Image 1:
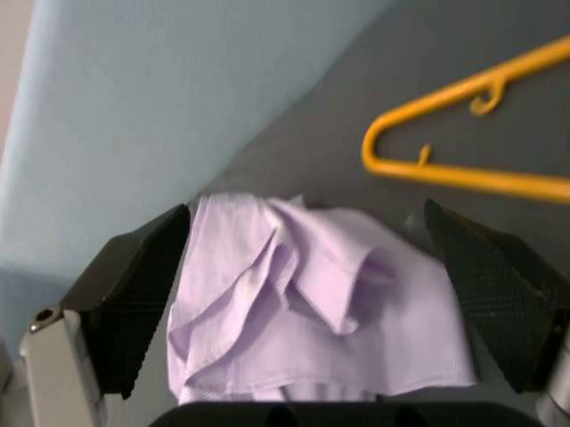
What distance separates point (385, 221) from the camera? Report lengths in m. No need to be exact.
0.27
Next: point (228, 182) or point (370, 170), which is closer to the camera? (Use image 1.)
point (370, 170)
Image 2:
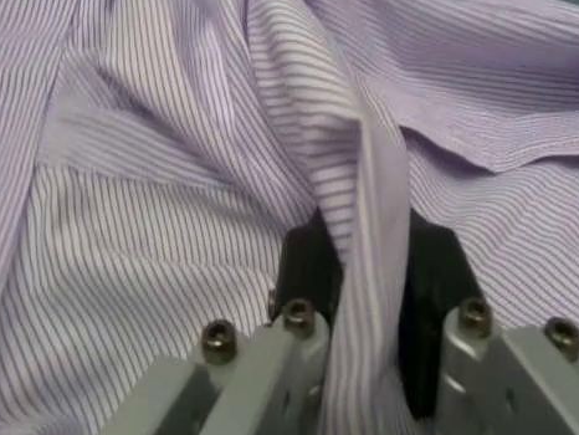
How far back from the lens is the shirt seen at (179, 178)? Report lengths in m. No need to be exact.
0.17
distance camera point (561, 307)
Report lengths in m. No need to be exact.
0.14
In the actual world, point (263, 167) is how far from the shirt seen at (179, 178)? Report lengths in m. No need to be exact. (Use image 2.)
0.04
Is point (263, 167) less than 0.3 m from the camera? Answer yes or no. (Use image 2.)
Yes
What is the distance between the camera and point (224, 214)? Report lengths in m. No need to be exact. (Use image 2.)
0.16
